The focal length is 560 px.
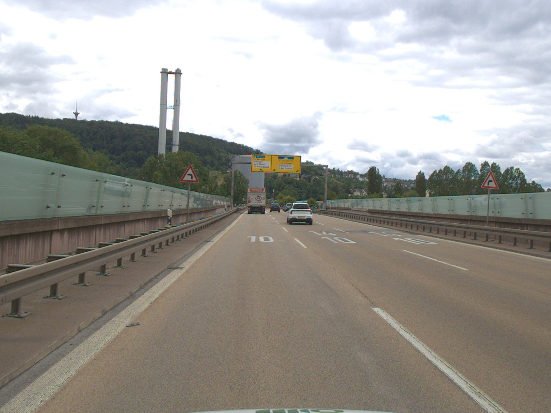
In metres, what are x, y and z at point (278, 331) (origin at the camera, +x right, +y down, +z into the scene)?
(0.03, 1.48, 6.90)

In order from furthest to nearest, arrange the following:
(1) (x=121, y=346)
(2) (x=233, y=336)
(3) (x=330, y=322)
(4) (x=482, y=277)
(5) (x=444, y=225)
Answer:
(5) (x=444, y=225) > (4) (x=482, y=277) > (3) (x=330, y=322) > (2) (x=233, y=336) > (1) (x=121, y=346)

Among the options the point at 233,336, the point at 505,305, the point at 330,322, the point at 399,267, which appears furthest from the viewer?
the point at 399,267

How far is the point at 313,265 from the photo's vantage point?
14396 mm

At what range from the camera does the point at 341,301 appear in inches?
358

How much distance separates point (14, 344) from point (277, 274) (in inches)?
290

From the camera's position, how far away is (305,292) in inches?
392

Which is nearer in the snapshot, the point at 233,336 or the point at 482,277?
the point at 233,336

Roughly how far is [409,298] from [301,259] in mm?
6836

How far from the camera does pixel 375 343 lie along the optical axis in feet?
20.8

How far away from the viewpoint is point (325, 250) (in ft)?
63.0

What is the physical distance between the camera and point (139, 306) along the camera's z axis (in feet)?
27.5

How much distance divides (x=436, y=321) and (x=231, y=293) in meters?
3.67

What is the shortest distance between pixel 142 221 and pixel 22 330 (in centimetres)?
1291

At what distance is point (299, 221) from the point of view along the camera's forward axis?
4264 cm

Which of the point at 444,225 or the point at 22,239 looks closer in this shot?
the point at 22,239

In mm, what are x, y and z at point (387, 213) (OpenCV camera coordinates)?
(9654, 553, 47842)

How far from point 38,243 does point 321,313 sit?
210 inches

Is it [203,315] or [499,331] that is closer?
[499,331]

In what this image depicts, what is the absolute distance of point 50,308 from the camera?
7.71m

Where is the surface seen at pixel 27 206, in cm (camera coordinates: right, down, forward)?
(-420, 0, 939)

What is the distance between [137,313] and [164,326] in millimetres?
1034

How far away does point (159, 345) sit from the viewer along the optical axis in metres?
6.18
